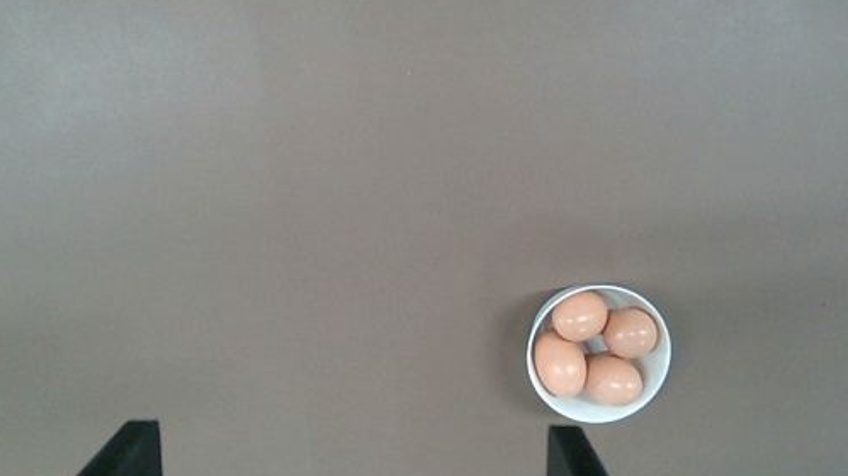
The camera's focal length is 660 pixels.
depth of the smooth tan egg @ <559, 359>
Around 541 millimeters.

Along the viewing direction, how far away is the bowl @ <578, 408>?
It's about 546 millimeters away.

Tell me if the smooth tan egg @ <559, 359> would slide into a 20 millimeters opening without touching the sides.
no

